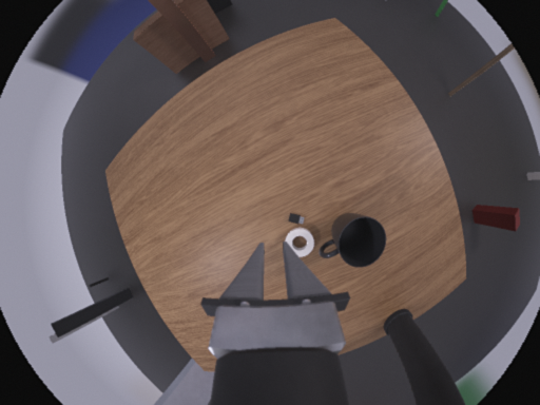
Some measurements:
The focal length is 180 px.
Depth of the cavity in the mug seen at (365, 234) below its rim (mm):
103
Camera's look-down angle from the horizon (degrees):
79
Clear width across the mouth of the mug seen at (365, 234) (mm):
82
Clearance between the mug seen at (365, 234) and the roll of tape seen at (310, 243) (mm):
19
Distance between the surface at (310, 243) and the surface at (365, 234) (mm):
120
